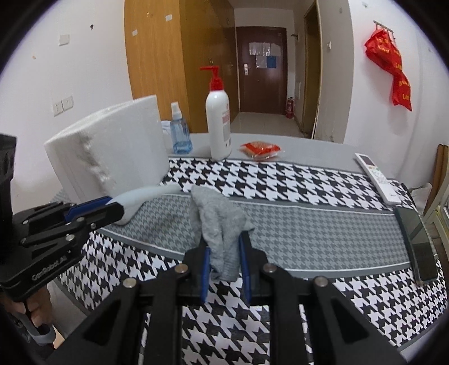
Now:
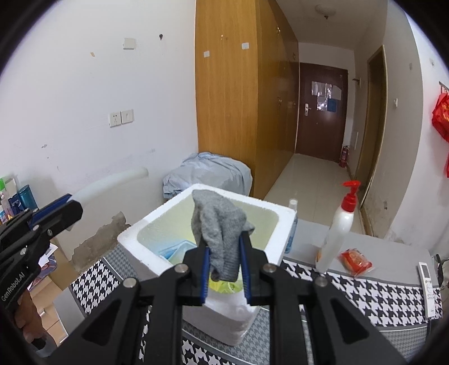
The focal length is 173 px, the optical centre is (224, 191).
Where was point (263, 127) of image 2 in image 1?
[193, 86]
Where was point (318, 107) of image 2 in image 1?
[258, 65]
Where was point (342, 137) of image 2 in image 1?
[286, 90]
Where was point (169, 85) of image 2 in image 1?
[102, 67]
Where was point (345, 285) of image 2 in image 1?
[248, 167]
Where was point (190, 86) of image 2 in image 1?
[122, 64]
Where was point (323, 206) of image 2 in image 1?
hidden
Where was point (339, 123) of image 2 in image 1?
[281, 78]
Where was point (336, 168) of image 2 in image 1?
[282, 120]
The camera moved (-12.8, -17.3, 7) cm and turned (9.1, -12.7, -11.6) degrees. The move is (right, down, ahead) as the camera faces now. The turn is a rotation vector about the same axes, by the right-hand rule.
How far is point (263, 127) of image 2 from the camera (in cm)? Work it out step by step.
Match in image 1: (193, 86)
Lens distortion: too large to triangulate
Depth ≈ 137.9 cm
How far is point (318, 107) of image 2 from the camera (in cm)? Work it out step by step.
Match in image 1: (258, 65)
Lens distortion: too large to triangulate
Depth ≈ 283.4 cm
